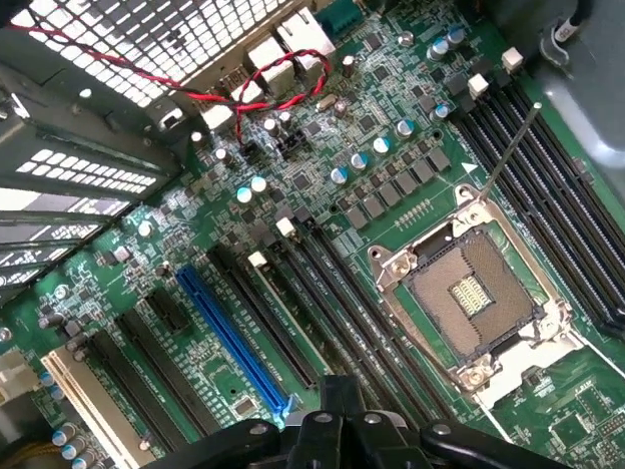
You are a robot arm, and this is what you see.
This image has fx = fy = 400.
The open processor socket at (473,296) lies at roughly 8.2 inches from the camera.
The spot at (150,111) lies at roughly 7.0 inches from the camera.
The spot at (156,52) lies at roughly 5.7 inches from the camera.
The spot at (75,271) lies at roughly 8.4 inches from the camera.
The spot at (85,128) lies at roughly 5.2 inches from the camera.
